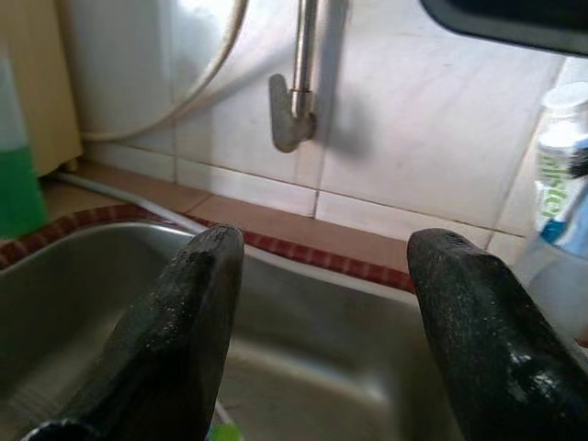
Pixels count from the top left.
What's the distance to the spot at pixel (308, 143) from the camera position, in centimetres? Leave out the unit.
40.7

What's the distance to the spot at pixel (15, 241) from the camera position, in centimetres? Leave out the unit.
34.1

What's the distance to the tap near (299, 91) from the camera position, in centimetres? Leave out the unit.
34.6

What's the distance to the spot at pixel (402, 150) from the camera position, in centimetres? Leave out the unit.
38.0

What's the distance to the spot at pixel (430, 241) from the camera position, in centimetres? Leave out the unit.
9.2

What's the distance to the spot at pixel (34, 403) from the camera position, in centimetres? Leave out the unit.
35.8

